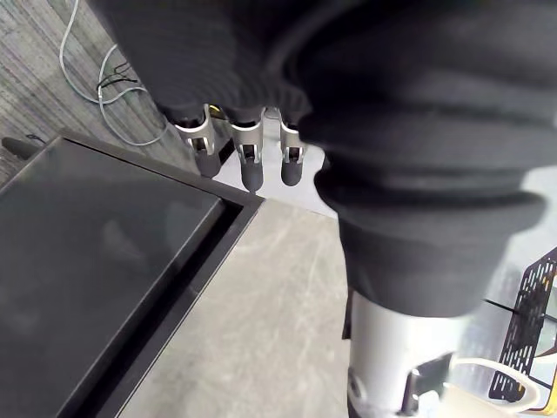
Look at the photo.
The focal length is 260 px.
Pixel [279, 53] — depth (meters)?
0.058 m
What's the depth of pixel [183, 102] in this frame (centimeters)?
8.3 cm
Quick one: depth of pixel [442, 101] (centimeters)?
4.4 cm
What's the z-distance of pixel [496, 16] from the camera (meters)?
0.038 m
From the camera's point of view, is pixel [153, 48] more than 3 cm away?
yes
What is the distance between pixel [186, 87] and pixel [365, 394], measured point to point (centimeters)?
11.3 cm
